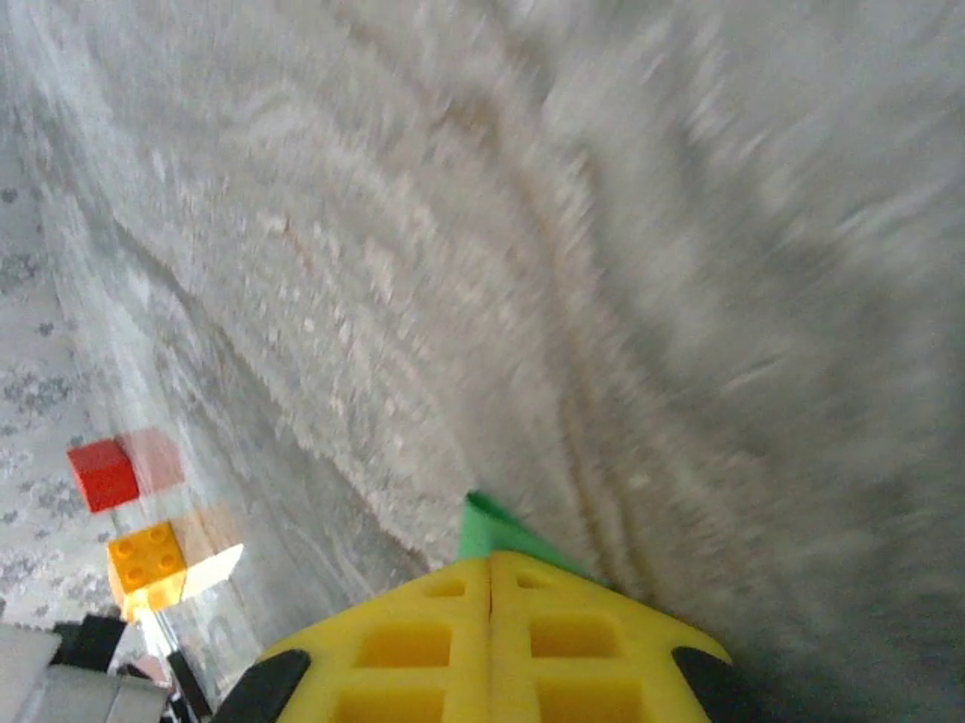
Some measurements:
how far to strafe and how far to raise or lower to aim at the green paper at column 490, row 527
(in cm)
0.0 centimetres to the left, 0.8 centimetres up
Quick one: depth of the green paper at column 490, row 527 (cm)?
9.4 centimetres
